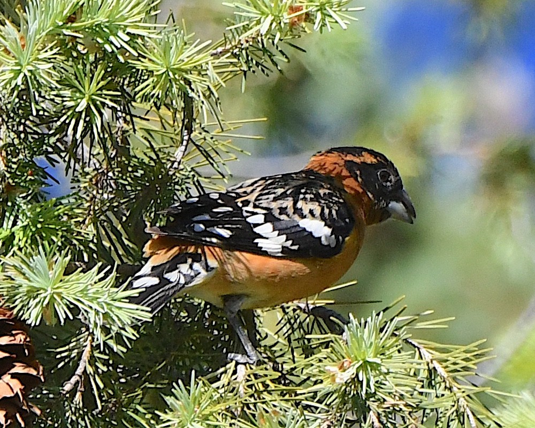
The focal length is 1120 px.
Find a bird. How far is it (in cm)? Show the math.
Location: (270, 236)
Endpoints: (131, 298), (400, 181)
Span in the image = sqrt((400 - 131)^2 + (298 - 181)^2) = 293 px
True span: about 15.5 cm
Depth = focal length * true span / span in the image = 1120 * 15.5 / 293 = 59.2 cm
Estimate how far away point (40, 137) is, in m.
0.514
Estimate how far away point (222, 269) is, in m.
0.571
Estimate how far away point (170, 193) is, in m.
0.559
